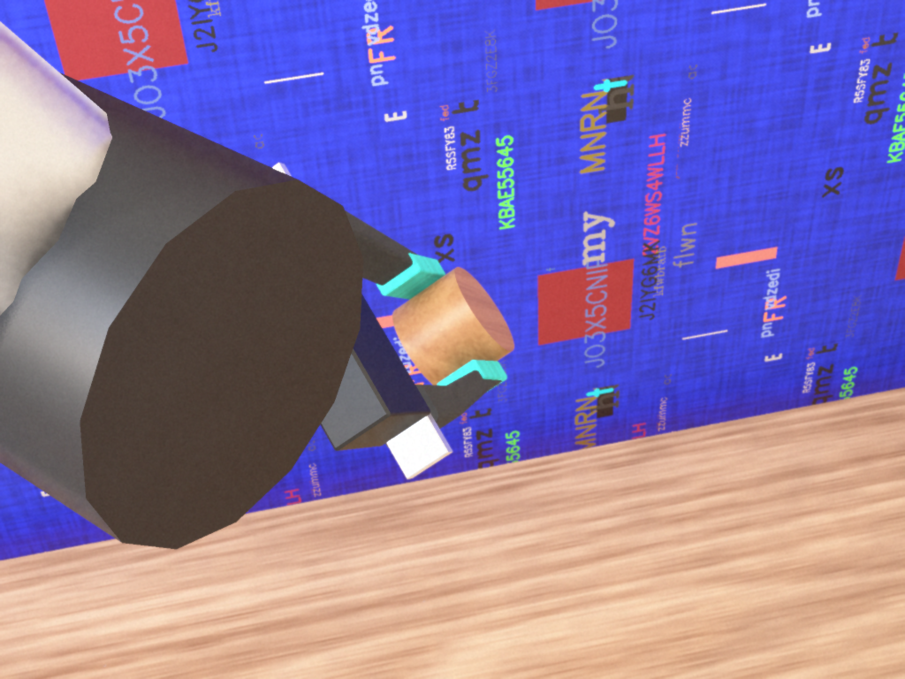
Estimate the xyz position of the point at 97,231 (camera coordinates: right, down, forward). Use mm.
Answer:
(-81, -25, 323)

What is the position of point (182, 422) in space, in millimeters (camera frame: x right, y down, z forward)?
(-66, 20, 346)

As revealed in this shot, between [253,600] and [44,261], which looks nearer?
[44,261]

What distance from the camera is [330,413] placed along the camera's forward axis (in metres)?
0.494

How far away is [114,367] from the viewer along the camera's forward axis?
0.318 m

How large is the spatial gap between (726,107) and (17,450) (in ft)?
2.028

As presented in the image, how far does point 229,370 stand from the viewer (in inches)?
13.92

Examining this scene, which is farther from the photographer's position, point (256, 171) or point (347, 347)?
point (347, 347)

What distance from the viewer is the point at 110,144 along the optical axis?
1.128 ft

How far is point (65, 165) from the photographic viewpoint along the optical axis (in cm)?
32.6

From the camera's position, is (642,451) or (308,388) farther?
(642,451)

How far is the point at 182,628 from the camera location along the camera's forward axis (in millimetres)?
921

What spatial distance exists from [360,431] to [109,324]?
0.187m

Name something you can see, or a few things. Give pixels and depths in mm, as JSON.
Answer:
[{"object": "cylinder", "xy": [452, 326], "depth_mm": 639}]

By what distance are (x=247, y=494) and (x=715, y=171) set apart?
22.91 inches

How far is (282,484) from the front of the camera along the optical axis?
101.3cm

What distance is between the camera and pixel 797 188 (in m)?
0.925

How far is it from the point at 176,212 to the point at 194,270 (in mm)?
14
